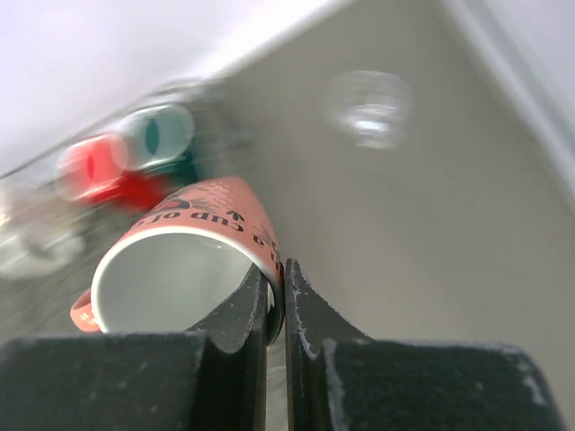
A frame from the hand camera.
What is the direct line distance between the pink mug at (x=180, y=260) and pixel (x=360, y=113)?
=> That's roughly 0.318 m.
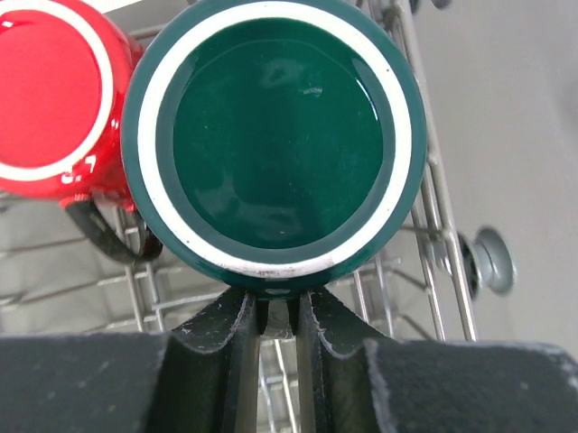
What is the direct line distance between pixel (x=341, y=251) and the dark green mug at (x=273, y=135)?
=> That's roughly 0.039 m.
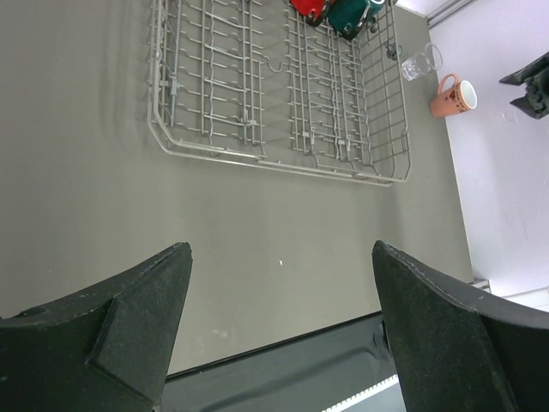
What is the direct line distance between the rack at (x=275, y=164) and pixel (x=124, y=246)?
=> That's roughly 0.222 m.
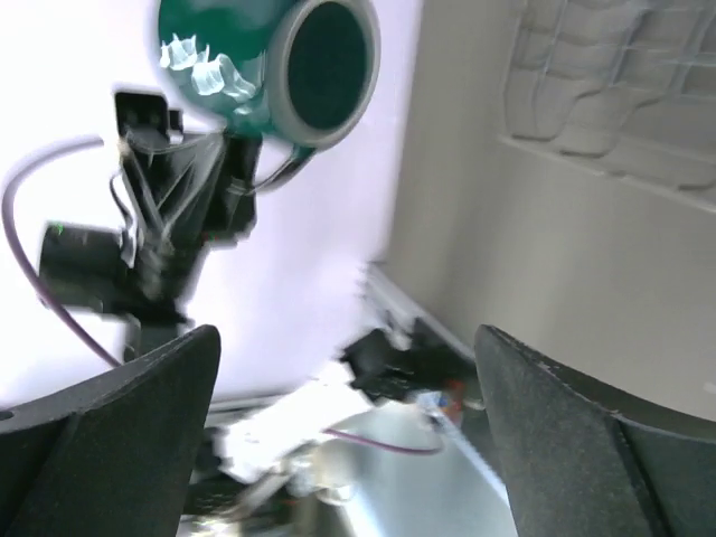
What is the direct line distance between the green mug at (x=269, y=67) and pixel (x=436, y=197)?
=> That's roughly 0.459 m.
